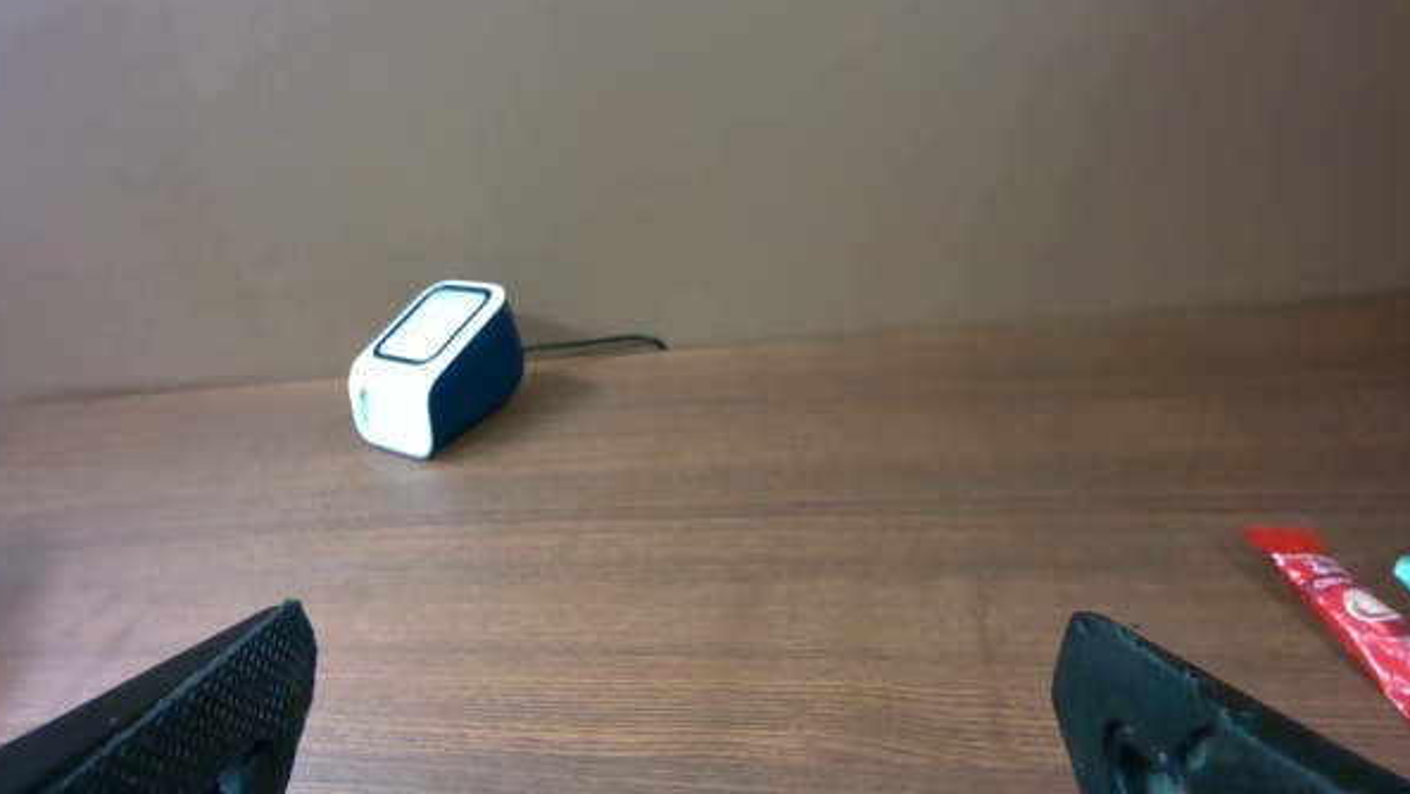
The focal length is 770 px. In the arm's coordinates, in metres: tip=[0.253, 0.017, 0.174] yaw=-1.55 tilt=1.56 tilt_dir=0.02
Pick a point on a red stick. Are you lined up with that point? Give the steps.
Red stick: pixel (1354, 619)
Spot straight below the gripper: below the picture
Gap right in the picture ≈ 0.234 m
Gap up in the picture ≈ 0.153 m
Picture right, in the arm's axes = (cos(yaw), sin(yaw)) = (cos(-1.55), sin(-1.55)) = (0.021, -1.000)
Picture up, in the arm's axes = (-sin(yaw), cos(yaw)) = (1.000, 0.021)
Move = gap right × picture right + gap up × picture up = 0.234 × (0.021, -1.000) + 0.153 × (1.000, 0.021) = (0.158, -0.231) m
Goal = tip + move = (0.253, 0.017) + (0.158, -0.231) = (0.411, -0.214) m
Length of the move = √(0.158² + (-0.231)²) = 0.280 m
Lined up (within 0.02 m)? 0.280 ≥ 0.02, so no
